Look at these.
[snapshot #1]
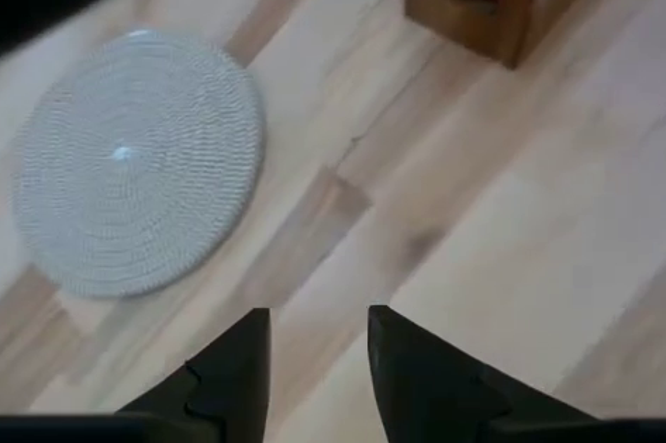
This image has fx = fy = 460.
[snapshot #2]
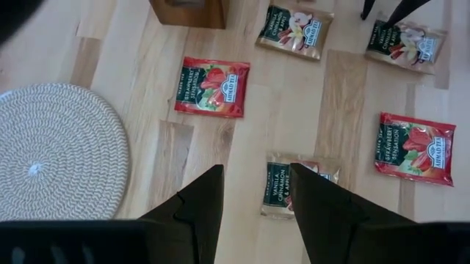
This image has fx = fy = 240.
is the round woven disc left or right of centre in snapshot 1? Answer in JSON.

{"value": "left"}

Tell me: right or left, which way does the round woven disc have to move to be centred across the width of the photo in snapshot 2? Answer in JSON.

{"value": "right"}

